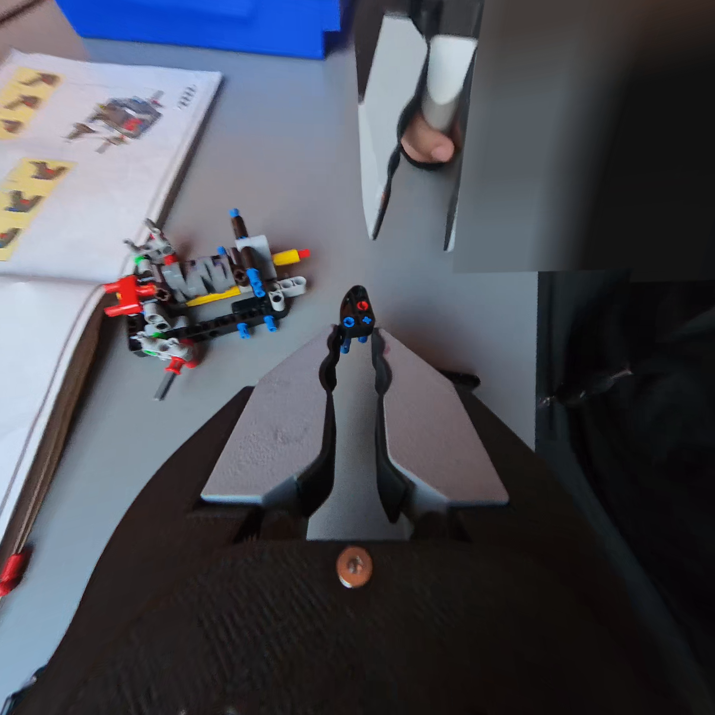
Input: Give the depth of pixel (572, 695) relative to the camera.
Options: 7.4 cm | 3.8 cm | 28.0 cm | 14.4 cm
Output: 3.8 cm
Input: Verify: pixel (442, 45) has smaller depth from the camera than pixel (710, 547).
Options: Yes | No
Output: Yes
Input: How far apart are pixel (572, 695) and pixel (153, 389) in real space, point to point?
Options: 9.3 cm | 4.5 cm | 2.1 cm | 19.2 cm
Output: 19.2 cm
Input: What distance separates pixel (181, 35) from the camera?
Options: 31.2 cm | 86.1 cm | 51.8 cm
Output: 31.2 cm
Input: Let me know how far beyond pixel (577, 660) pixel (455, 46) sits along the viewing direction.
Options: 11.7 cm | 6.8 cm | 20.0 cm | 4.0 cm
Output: 11.7 cm
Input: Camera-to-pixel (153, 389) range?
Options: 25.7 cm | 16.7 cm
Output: 16.7 cm
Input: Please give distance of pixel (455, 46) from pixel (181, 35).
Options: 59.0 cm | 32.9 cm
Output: 32.9 cm
